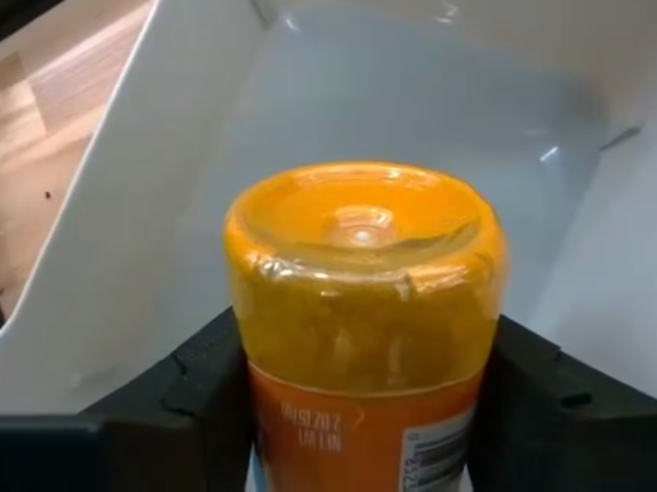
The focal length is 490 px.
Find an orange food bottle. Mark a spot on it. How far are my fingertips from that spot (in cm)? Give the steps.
Where the fingertips would meet: at (346, 311), depth: about 11.0 cm
Orange food bottle: at (365, 239), depth: about 7.5 cm
Forward = object depth - fingertip depth = 7.5 - 11.0 = -3.5 cm
Right of the fingertips: about 0.0 cm
Down from the fingertips: about -1.7 cm
Total distance = sqrt(forward^2 + right^2 + down^2) = sqrt((-3.5)^2 + 0.0^2 + (-1.7)^2) = 3.9 cm
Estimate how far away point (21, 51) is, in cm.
21.0
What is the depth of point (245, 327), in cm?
7.5
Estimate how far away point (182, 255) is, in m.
0.18
